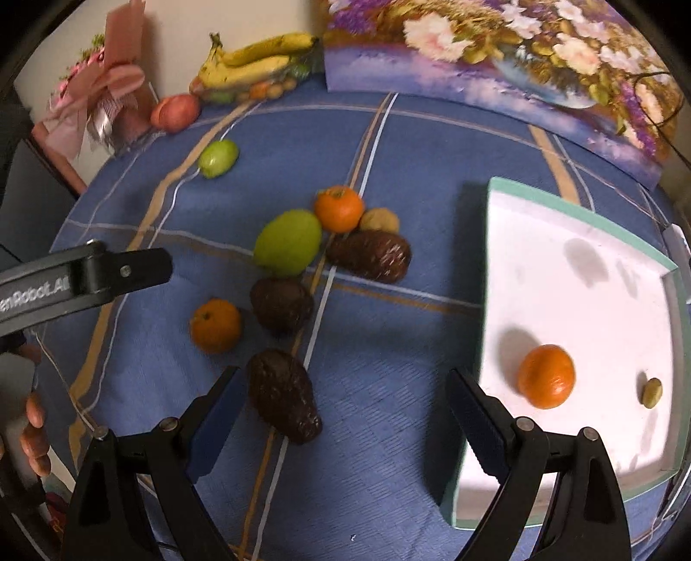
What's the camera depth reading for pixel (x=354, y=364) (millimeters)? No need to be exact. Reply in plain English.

154 millimetres.

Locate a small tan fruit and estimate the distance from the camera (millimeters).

(x=379, y=220), 170 millimetres

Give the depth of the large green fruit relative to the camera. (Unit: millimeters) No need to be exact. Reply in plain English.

Roughly 158 millimetres.

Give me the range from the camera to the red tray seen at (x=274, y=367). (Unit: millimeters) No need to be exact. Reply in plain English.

I don't see any red tray in this image.

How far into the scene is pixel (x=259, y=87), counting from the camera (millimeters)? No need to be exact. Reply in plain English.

Roughly 295 millimetres from the viewpoint.

